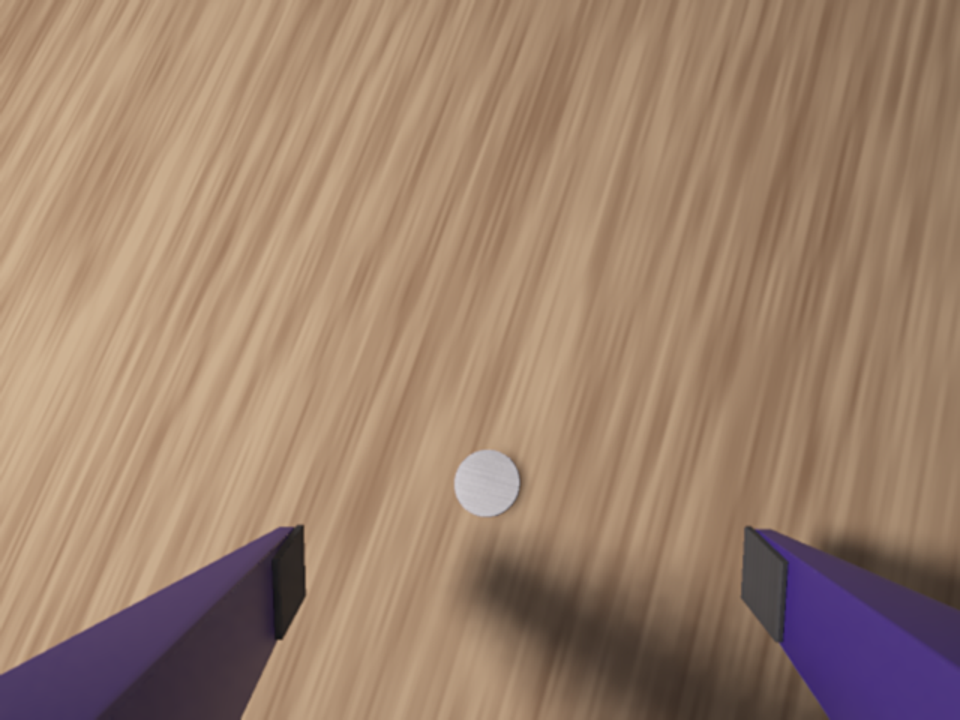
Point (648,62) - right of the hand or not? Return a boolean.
True

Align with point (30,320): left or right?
Compared with the jaws, point (30,320) is off to the left.

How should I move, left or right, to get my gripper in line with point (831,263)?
With the gripper as reference, point (831,263) sits to the right.

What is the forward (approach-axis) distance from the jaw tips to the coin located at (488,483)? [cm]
The approach-axis offset between the TCP and the coin located at (488,483) is 3.8 cm.

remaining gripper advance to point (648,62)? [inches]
Point (648,62) lies ahead of the gripper tips, along the gripper axis, by 3.5 in.

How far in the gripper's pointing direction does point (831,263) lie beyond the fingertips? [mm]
The remaining forward travel before the fingers are even with point (831,263) is 44 mm.

